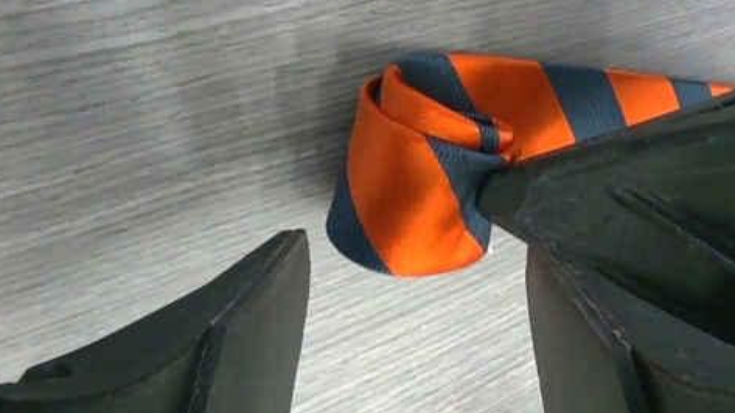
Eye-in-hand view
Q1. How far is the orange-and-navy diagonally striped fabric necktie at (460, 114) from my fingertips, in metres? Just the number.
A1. 0.04

